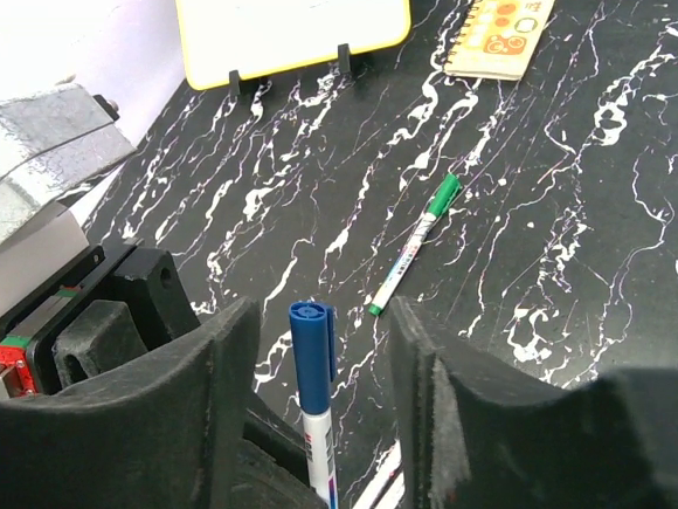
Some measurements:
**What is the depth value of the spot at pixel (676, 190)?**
The camera is 32.8 cm from the spot at pixel (676, 190).

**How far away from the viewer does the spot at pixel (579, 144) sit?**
Around 37.5 cm.

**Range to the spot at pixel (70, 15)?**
I'd say 56.6 cm.

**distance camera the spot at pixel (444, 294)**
I'd estimate 36.8 cm.

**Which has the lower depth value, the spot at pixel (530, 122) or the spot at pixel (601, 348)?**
The spot at pixel (601, 348), it seems.

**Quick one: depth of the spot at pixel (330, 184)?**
Looks like 46.9 cm.

